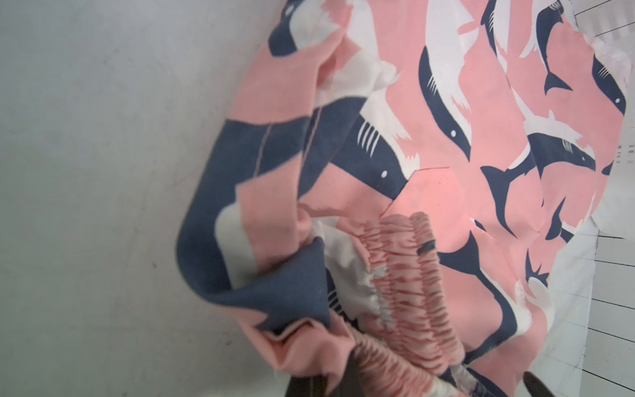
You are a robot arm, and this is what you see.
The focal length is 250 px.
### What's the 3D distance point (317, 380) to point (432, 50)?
Somewhere around 15.1 cm.

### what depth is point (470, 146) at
Maybe 16.4 cm.

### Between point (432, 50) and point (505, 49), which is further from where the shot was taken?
Point (505, 49) lies farther out.

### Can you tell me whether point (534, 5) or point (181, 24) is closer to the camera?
Going with point (181, 24).

